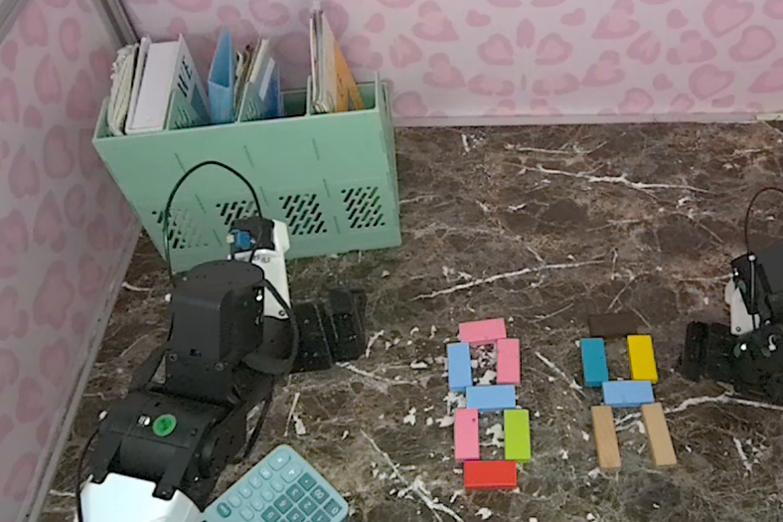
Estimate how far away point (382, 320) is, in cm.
100.9
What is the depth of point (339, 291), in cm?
67.8
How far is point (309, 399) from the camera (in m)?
0.94
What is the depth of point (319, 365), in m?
0.67
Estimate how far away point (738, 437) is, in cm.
89.7
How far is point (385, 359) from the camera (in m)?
0.97
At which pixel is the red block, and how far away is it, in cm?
(484, 473), 86.9 cm
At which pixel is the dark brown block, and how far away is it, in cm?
(602, 323), 99.5 cm
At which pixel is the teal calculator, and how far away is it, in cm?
(285, 490), 84.4 cm
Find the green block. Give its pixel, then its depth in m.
(517, 425), 0.901 m
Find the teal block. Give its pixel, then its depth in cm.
(593, 349), 96.6 cm
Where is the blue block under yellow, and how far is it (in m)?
(623, 393), 0.924 m
